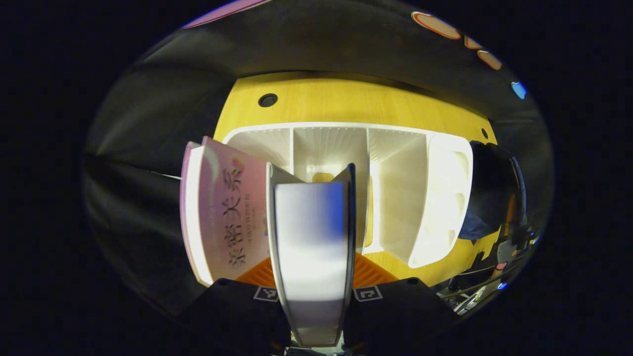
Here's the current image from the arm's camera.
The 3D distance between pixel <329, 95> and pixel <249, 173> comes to 33.4 centimetres.
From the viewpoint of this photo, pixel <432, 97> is 36.2 centimetres away.
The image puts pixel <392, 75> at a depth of 29.5 centimetres.
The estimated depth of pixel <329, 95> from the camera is 35.9 centimetres.
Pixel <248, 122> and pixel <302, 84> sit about 19.3 centimetres from each other.
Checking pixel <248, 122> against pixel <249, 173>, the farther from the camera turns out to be pixel <248, 122>.
